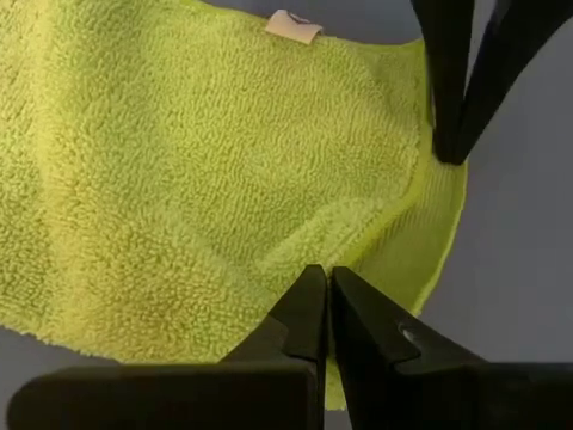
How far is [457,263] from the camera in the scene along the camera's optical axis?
15.2 cm

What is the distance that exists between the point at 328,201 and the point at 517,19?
0.252ft

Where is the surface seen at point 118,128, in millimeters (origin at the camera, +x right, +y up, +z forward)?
(-57, 29, 131)

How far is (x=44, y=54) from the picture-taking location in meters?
0.132

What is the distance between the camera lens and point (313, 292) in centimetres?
8.7

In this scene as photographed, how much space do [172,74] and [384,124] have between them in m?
0.081

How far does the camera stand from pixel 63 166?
0.405 feet

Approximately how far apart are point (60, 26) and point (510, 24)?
0.144 meters

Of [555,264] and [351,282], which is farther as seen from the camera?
[555,264]

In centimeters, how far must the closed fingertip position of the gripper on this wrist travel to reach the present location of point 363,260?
2.2

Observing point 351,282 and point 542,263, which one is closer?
point 351,282

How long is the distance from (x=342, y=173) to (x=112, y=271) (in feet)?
0.270

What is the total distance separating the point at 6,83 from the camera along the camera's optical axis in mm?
132

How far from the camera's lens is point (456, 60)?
12.2 cm

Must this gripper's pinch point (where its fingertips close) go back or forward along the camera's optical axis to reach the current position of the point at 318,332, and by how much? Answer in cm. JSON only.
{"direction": "back", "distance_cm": 4.1}

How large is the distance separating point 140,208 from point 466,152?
0.383ft

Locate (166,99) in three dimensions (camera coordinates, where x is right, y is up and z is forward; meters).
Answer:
(-0.043, 0.041, 0.139)

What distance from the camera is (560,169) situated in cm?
17.4

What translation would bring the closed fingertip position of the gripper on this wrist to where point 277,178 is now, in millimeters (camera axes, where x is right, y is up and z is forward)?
(-15, 33, 25)

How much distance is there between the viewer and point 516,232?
0.160m

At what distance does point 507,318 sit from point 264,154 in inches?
4.44

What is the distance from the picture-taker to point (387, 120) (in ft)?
0.481

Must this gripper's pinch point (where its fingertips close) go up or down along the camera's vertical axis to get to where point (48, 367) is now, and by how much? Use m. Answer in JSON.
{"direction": "down", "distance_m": 0.028}

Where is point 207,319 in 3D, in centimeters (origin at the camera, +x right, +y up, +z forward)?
(-2.4, -3.1, 11.5)
